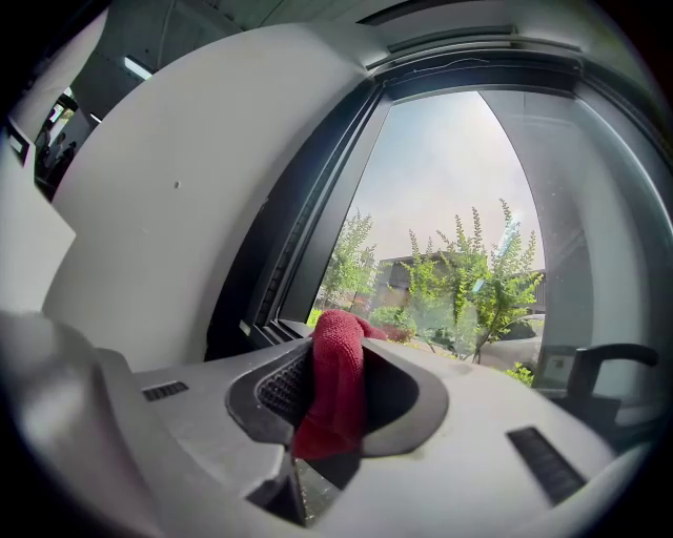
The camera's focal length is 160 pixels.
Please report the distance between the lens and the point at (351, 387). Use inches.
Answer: 2.7 in.
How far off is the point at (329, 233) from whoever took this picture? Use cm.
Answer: 25.2 cm.
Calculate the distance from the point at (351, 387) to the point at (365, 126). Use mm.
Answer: 441 mm.
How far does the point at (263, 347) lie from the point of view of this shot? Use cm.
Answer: 14.2 cm.
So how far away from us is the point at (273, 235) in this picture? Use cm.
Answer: 20.9 cm.
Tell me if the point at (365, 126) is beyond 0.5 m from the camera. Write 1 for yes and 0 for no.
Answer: 0
